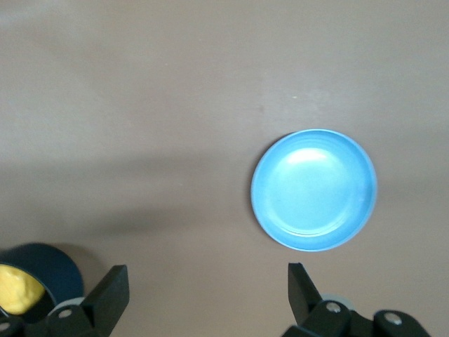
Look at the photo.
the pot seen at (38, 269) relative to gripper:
Left by 0.259 m, down by 0.112 m and forward by 0.218 m.
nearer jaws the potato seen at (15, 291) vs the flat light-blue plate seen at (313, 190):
The flat light-blue plate.
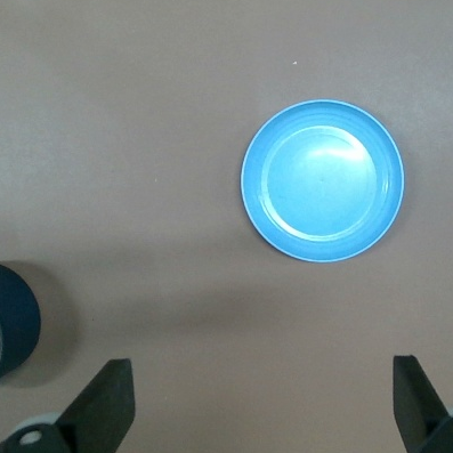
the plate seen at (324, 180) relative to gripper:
Right by 0.054 m, up by 0.043 m and forward by 0.392 m.
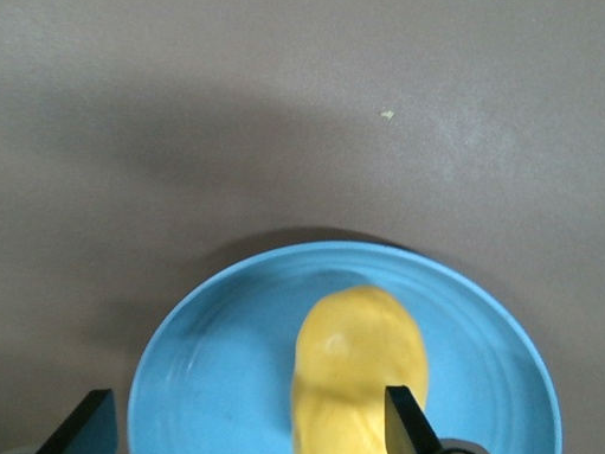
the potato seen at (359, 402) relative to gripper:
Right by 0.040 m, down by 0.004 m and forward by 0.004 m.
